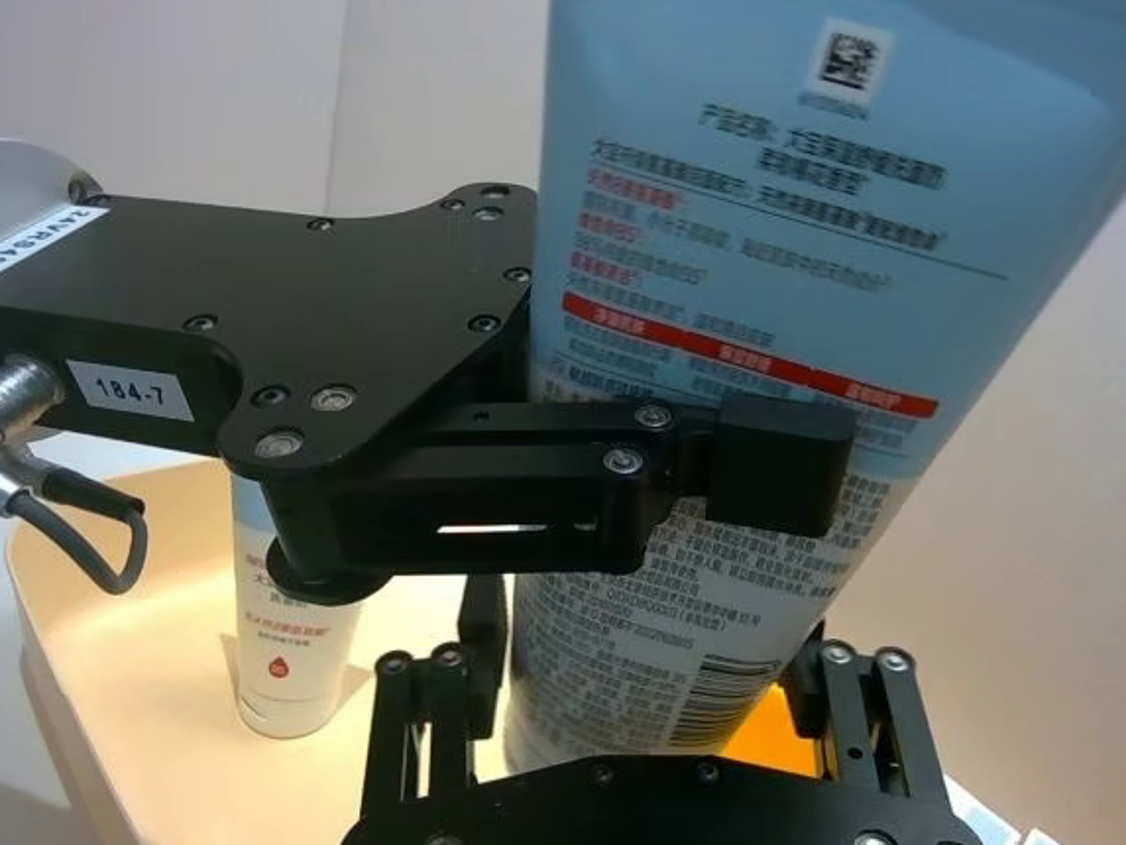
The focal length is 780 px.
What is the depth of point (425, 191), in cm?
64.3
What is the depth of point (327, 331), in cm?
11.3
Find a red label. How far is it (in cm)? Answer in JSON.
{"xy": [602, 315], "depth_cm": 10.0}
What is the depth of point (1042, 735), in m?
0.40
